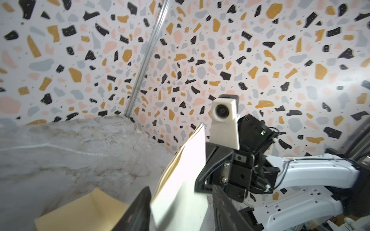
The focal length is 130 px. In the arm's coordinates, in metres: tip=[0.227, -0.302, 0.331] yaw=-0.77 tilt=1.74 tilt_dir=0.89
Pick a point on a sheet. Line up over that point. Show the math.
Sheet: at (184, 171)
Where the gripper would land: (174, 209)
Offset right in the picture ≈ 0.000 m
Offset up in the picture ≈ 0.021 m
Picture right, in the arm's axes = (cos(yaw), sin(yaw)) = (cos(-0.77), sin(-0.77)) = (0.718, -0.696)
Picture up, in the arm's axes = (-sin(yaw), cos(yaw)) = (0.696, 0.718)
Move = offset right × picture right + offset up × picture up = 0.000 × (0.718, -0.696) + 0.021 × (0.696, 0.718) = (0.015, 0.015) m
New position = tip + move = (0.227, -0.302) + (0.015, 0.015) = (0.242, -0.287) m
Distance to move = √(0.015² + 0.015²) = 0.021 m
Lined up to begin with (within 0.02 m)? 0.021 ≥ 0.02, so no
